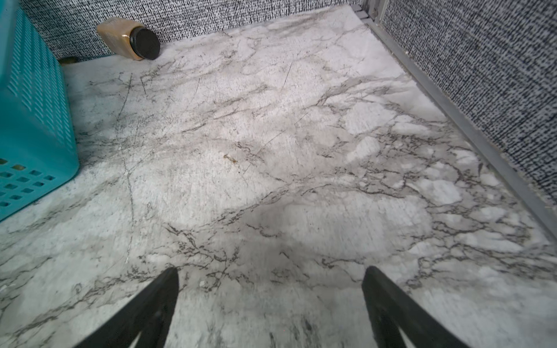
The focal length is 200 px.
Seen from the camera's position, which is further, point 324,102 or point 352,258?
point 324,102

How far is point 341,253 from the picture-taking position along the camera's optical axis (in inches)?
5.88

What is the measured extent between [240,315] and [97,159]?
0.231 metres

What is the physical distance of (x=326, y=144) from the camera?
201 mm

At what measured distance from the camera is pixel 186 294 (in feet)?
0.486

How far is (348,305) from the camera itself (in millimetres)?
133

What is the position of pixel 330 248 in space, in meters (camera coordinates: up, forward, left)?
(-0.058, 0.152, -0.046)

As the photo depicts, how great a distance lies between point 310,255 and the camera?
5.94 inches

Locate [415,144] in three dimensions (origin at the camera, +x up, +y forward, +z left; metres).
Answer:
(0.022, 0.188, -0.140)

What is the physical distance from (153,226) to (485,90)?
0.383m

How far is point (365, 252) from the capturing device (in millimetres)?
148

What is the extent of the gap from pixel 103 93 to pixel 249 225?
0.312 m

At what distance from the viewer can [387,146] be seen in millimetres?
191

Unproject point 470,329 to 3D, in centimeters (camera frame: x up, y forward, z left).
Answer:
(-9.3, 12.0, -12.3)

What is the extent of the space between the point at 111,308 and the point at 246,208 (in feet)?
0.407

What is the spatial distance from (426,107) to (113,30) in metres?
0.454

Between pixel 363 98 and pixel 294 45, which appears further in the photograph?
pixel 294 45

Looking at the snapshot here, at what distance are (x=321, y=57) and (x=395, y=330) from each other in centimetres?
28.7

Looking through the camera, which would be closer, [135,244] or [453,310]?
[453,310]

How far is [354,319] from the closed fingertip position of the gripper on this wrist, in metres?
0.077

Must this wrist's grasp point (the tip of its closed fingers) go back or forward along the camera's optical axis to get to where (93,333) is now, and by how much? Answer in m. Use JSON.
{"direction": "back", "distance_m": 0.035}

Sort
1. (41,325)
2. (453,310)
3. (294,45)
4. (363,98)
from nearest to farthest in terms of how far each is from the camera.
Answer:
(453,310) < (41,325) < (363,98) < (294,45)

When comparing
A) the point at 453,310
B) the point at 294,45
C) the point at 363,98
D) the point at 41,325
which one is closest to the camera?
the point at 453,310

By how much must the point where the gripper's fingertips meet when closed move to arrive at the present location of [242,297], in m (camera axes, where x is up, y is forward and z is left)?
(-0.038, 0.047, 0.022)

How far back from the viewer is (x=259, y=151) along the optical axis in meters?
0.207

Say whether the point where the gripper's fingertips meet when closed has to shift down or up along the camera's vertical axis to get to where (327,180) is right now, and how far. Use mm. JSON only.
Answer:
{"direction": "up", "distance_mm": 40}

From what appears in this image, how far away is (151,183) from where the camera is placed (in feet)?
0.663
